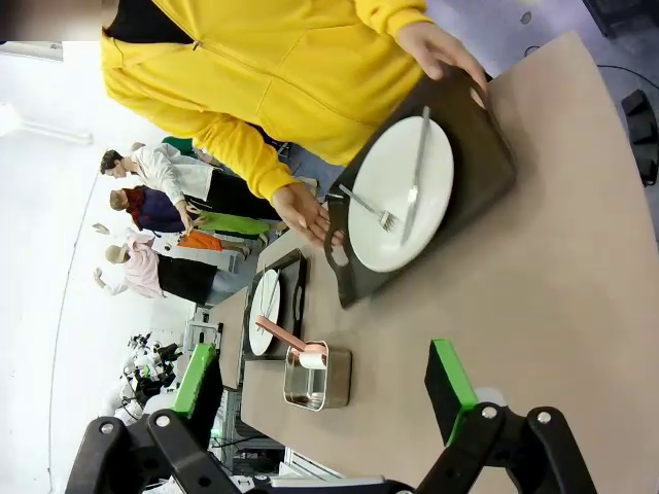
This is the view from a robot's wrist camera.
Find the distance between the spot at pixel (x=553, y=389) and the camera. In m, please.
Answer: 0.32m.
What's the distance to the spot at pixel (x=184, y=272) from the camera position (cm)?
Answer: 319cm.
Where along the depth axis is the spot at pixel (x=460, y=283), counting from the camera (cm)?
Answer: 47cm.
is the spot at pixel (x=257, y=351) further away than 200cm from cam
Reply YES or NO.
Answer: NO.
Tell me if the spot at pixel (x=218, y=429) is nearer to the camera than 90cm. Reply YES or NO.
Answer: NO.
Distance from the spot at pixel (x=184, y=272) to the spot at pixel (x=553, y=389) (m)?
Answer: 3.26m.
